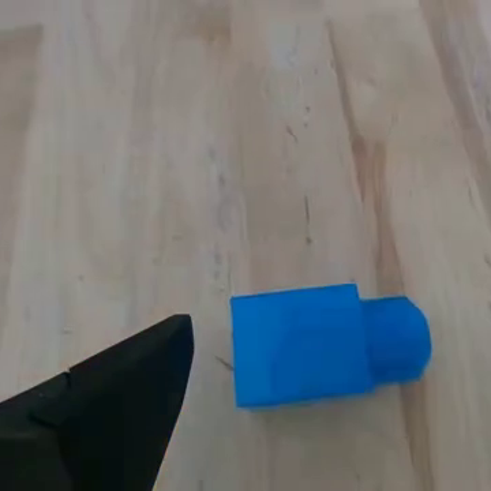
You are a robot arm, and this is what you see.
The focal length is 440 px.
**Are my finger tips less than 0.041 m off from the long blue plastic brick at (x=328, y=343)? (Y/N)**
Y

